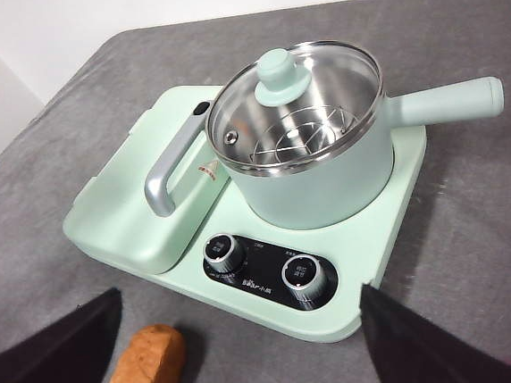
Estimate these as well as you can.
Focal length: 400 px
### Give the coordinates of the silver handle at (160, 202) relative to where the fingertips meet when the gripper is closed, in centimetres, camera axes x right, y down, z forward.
(-8.0, -3.1, 27.3)

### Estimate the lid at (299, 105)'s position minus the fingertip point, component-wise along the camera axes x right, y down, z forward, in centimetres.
(5.0, -11.3, 22.0)

